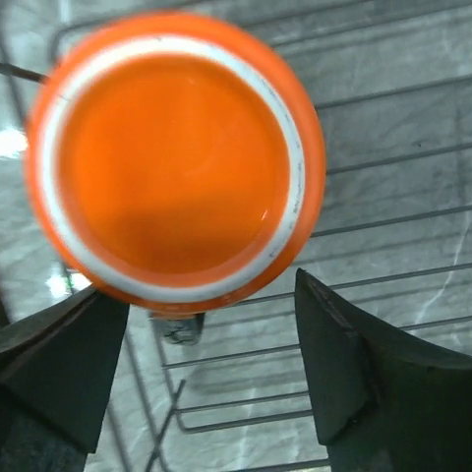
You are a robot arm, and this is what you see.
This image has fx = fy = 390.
Question: how far from the orange mug are the gripper tips right now
I need it in millimetres. Just the number.
Answer: 61

